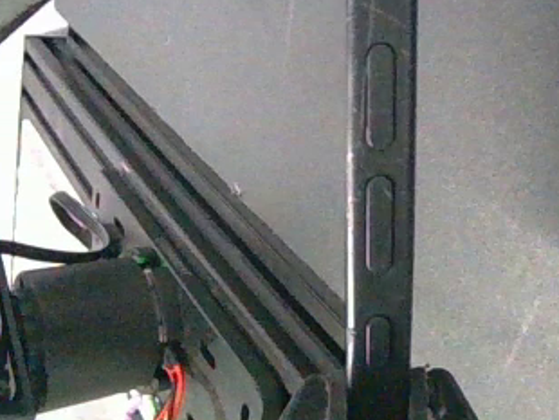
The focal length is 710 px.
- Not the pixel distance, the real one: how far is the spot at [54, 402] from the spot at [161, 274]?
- Roughly 6.8 cm
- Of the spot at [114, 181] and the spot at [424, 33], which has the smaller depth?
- The spot at [424, 33]
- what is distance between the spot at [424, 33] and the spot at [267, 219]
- Roughly 10.9 cm
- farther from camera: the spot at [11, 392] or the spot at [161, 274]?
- The spot at [161, 274]
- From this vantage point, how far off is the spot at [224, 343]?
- Roughly 29.4 cm
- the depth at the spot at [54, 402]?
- Roughly 31.3 cm
